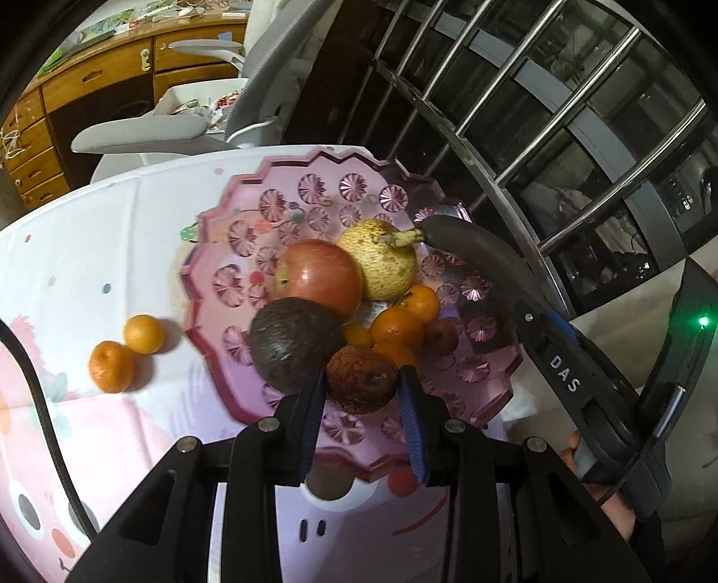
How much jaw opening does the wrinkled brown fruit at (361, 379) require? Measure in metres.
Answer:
0.031
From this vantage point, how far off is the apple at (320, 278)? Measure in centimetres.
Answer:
17.7
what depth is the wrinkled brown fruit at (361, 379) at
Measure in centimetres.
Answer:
10.6
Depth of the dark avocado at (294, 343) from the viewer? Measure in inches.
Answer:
5.4
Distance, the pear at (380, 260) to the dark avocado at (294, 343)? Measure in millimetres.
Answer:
102
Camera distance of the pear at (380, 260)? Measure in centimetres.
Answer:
21.0
